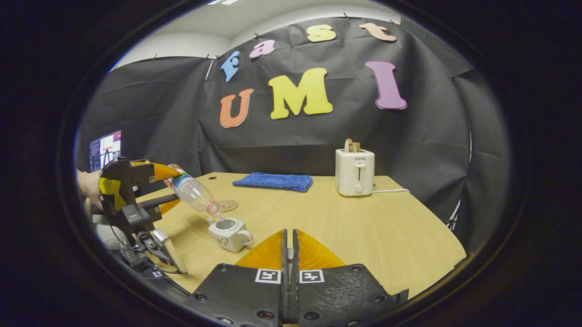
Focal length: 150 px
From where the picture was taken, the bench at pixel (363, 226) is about 27.9 cm away.
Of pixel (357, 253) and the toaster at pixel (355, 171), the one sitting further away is the toaster at pixel (355, 171).
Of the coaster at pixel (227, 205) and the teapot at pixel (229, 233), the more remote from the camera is the coaster.
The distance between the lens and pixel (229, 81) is 89.6 cm.
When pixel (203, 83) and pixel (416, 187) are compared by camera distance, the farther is pixel (203, 83).
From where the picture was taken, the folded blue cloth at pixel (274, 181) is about 62.4 cm away.
